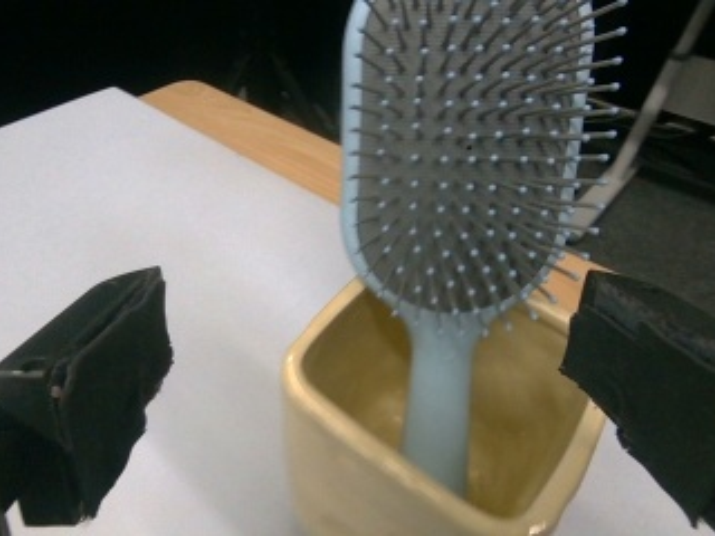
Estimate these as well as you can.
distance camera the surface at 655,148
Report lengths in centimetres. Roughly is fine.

180 centimetres

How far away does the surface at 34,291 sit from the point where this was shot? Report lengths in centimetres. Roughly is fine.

29 centimetres

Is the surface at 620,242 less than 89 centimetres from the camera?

no

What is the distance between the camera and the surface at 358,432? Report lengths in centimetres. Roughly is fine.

13 centimetres

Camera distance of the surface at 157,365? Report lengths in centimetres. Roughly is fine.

8 centimetres

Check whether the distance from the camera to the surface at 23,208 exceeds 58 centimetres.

no

